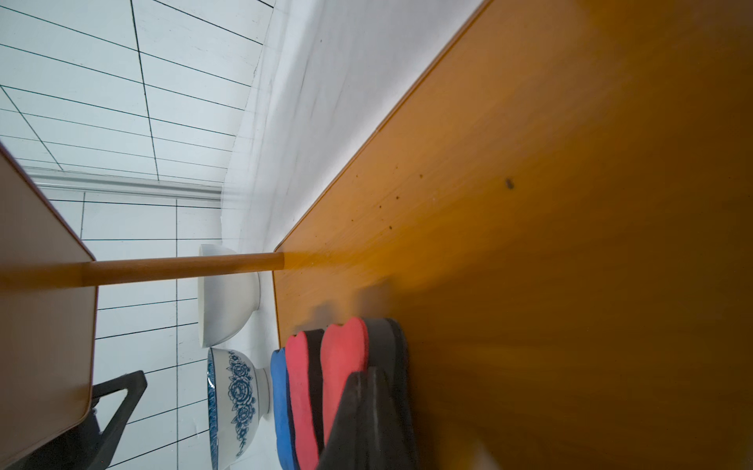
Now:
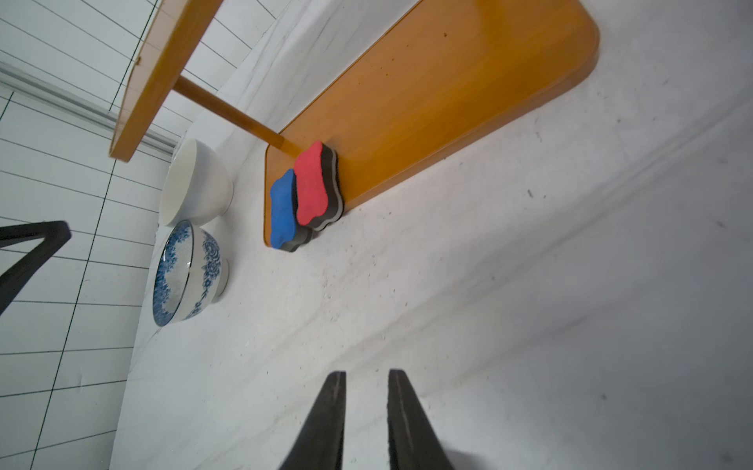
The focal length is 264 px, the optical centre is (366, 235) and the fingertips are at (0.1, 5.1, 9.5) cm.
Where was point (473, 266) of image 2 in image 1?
out of view
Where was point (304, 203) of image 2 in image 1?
[299, 436]
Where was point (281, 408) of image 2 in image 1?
out of view
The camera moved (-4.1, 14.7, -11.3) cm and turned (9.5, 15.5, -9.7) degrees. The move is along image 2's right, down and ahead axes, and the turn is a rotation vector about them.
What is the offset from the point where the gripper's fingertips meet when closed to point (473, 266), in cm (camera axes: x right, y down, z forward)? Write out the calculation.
Same point in image 1: out of view, so can't triangulate
Depth ≈ 15.7 cm
Right of the camera = (x - centre x) · depth / focal length = (473 - 366) · 15.7 / 264 = 6.4 cm
Down from the camera = (y - centre y) · depth / focal length = (266 - 235) · 15.7 / 264 = 1.8 cm
Offset = (right, down, depth) - fingertips = (6.4, 1.8, 15.7) - (0.1, 5.1, 9.5) = (6.3, -3.3, 6.2) cm
Is that point where the fingertips would close? no
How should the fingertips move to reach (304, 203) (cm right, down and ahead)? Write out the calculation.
Same point in image 1: (299, 436)
Lens distortion: small
Without the rotation = (299, 436) rotated by (-9.5, -15.5, 9.7) degrees = (143, 530)
Parallax in y = 530 - 203 = 327 px
Pixels from centre = 530 - 235 = 295 px
Depth = (focal length · move down - pixels from centre · move ahead) / parallax = (264 · 14.7 - 295 · (-11.3)) / 327 = (3880.8 - (-3333.5)) / 327 = 7214.3 / 327 = 22.1 cm
Right of the camera ≈ -5.2 cm
Down from the camera ≈ -2.5 cm
Offset = (right, down, depth) - fingertips = (-5.2, -2.5, 22.1) - (0.1, 5.1, 9.5) = (-5.3, -7.6, 12.6) cm
Is that point where the fingertips would close? no
